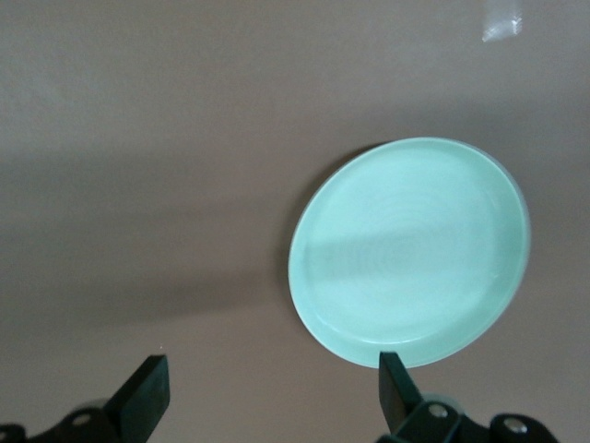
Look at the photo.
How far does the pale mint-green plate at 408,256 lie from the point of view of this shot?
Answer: 11.0 inches
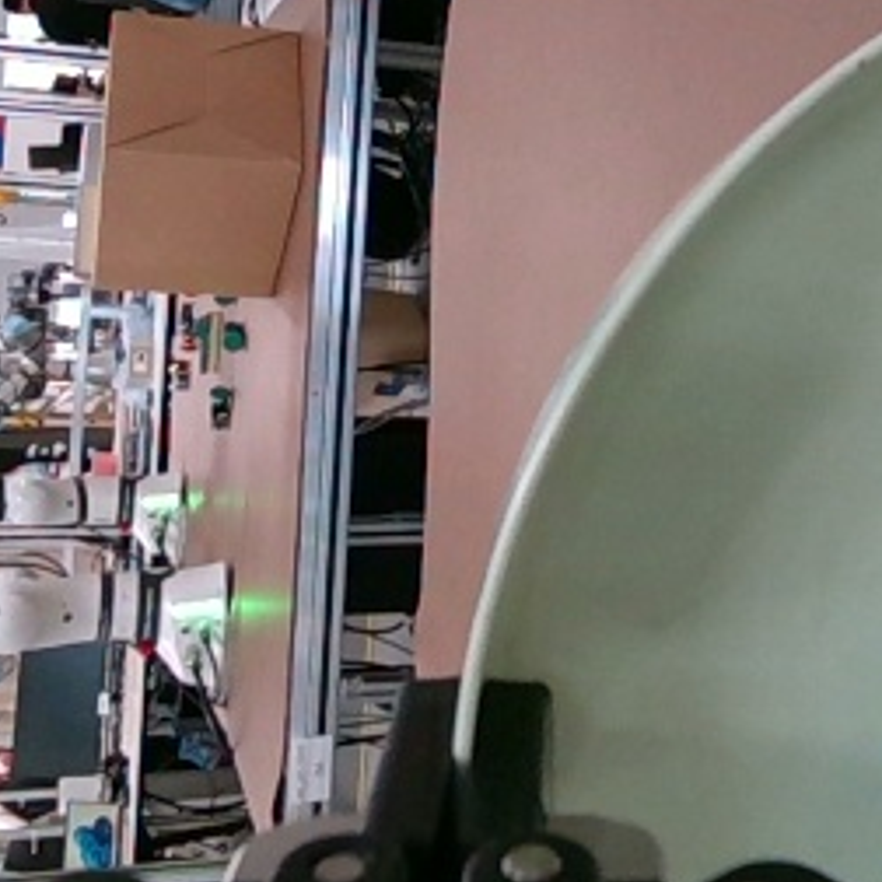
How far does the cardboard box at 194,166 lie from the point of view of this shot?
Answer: 70.9 inches
